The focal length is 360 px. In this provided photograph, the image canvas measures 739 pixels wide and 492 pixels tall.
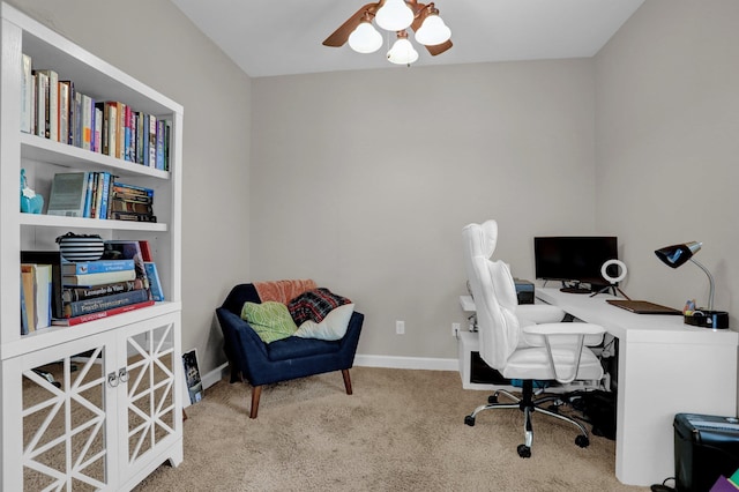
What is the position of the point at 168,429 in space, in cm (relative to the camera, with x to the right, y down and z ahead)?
(-98, 89, 176)

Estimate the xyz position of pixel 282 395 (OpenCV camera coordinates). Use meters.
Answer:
(-0.63, 1.08, 2.62)

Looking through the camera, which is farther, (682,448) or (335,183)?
(335,183)

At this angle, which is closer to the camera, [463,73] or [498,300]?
[498,300]

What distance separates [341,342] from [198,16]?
250cm

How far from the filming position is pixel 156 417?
5.51 feet

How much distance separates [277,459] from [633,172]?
2888mm

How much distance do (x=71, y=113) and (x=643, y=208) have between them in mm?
3131

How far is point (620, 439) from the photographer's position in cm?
173

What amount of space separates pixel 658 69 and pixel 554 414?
2193mm

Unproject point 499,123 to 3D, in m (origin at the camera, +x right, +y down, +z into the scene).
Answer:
(1.13, -1.07, 3.15)

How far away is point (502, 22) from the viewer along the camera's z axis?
257cm

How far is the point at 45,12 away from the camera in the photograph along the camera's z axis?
1626 mm

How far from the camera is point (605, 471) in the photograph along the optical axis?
1.80 m

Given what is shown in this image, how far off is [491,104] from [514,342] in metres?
2.14

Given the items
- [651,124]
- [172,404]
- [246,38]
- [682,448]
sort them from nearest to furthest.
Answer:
[682,448] < [172,404] < [651,124] < [246,38]

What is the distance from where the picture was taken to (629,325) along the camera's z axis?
5.74 ft

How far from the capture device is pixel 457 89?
3.19 meters

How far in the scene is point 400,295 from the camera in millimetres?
3271

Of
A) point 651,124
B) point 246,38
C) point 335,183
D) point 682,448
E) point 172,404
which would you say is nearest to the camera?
point 682,448

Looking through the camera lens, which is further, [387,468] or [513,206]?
[513,206]

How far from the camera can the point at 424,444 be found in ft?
6.67

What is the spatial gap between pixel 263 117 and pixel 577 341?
3126 millimetres
